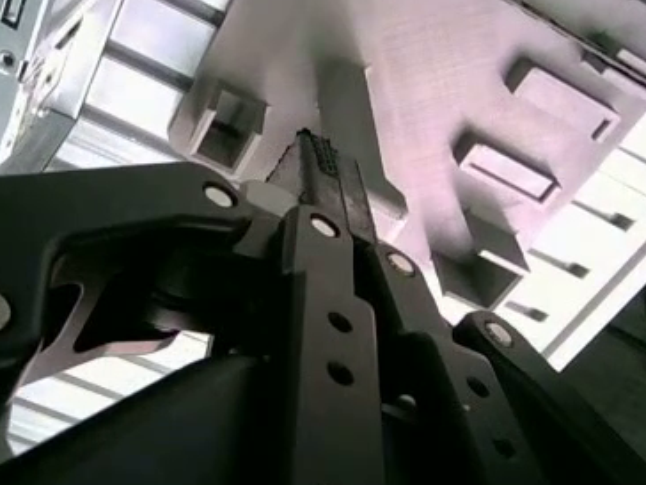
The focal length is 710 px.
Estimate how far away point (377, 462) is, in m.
0.075
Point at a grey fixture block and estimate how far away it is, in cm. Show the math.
Pixel: (554, 95)
Endpoints: (512, 71), (612, 130)
Apparent size = sqrt((612 - 512)**2 + (130 - 71)**2) = 116 px
Real size ~ 6.2 cm
Distance from the camera = focal length * real size / apparent size = 710 * 6.2 / 116 = 37.9 cm
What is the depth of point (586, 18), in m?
0.344
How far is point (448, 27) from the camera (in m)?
0.349
